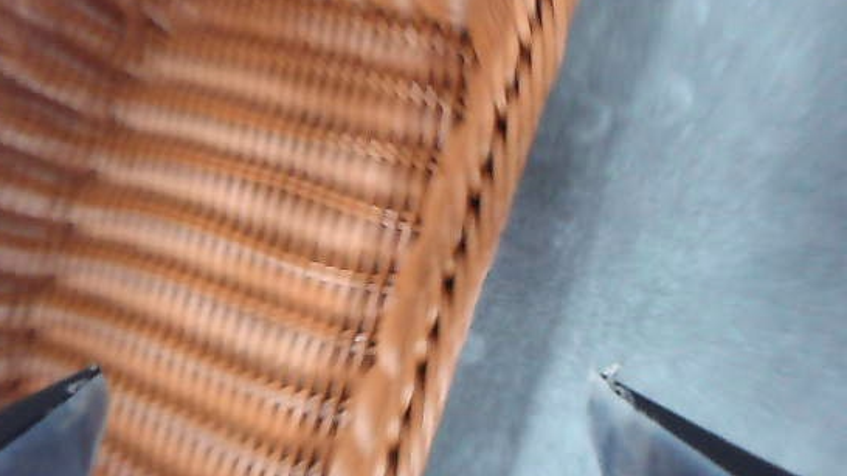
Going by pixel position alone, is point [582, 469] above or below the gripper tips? Point [582, 469] appears below the gripper tips in the picture.
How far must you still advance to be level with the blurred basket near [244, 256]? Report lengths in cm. 11.7 cm or so.
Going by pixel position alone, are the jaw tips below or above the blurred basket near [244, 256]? The jaw tips appear below the blurred basket near [244, 256] in the shot.
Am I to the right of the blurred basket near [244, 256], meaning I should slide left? Yep
